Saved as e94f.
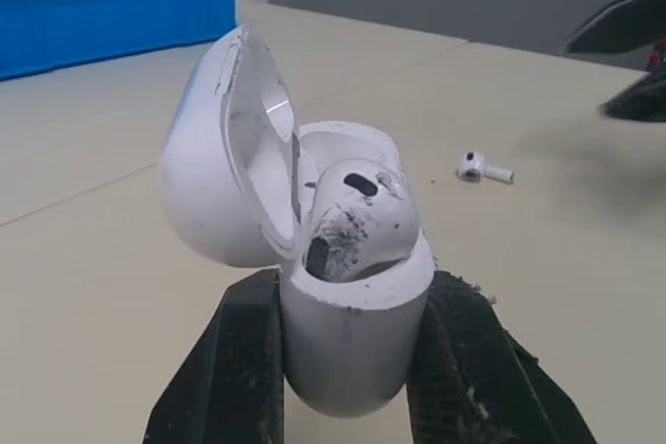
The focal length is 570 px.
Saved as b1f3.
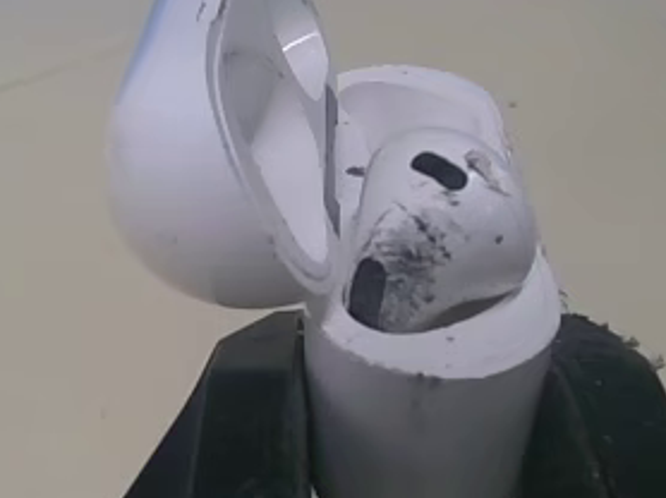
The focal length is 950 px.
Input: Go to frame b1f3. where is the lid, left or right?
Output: Left
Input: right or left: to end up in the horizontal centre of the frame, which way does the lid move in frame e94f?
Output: Right
